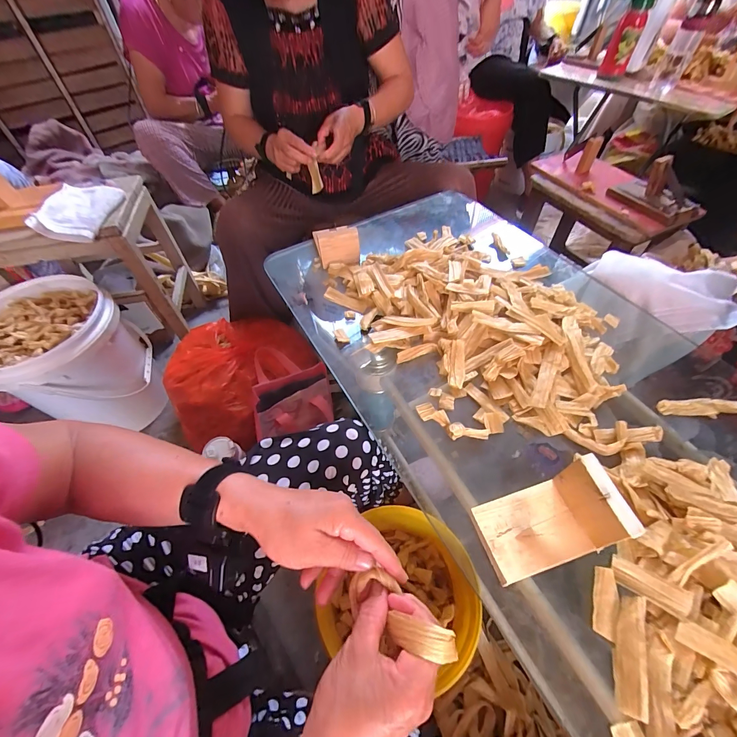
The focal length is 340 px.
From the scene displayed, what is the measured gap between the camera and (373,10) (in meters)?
0.762

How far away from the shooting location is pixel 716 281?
575 millimetres

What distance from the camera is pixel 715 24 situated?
4.223 ft

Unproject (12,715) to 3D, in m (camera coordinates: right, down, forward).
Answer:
(-0.168, 0.164, 0.160)

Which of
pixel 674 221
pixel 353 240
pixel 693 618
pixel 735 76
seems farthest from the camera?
pixel 735 76

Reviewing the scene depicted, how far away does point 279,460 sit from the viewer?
16.57 inches

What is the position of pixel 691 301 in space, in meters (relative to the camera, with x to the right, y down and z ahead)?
(0.528, -0.110, 0.552)

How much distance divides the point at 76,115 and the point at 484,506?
2126 mm

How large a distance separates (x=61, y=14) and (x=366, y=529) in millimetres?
2028

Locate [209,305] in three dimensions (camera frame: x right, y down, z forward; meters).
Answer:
(-0.585, -0.233, 1.239)

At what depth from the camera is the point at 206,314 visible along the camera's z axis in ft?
3.954

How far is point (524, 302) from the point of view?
53.7 centimetres

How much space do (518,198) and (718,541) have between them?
1.745 m

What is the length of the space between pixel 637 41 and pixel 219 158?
1.542m

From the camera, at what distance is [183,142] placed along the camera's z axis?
1223 mm

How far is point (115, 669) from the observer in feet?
0.730

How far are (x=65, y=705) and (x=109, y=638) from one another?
42 millimetres

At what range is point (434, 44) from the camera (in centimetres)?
87.8

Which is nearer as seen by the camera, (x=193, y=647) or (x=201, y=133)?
(x=193, y=647)

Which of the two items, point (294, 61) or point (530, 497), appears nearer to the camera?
point (530, 497)

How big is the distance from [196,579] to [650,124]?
223.0 cm

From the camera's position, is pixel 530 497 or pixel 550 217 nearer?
pixel 530 497

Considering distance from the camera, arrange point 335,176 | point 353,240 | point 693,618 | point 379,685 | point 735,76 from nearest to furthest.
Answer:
point 379,685
point 693,618
point 353,240
point 335,176
point 735,76
